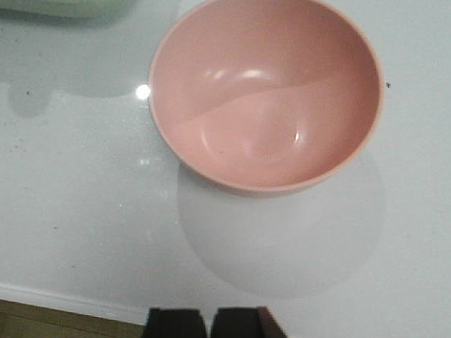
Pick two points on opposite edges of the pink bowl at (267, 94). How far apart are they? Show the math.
Actual size ≈ 13.2 cm
Opposite edges: (151, 95), (381, 95)
Apparent size = 381 - 151 = 230 px
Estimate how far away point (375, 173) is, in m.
0.32
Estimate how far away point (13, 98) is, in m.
0.34
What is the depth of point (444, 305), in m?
0.29
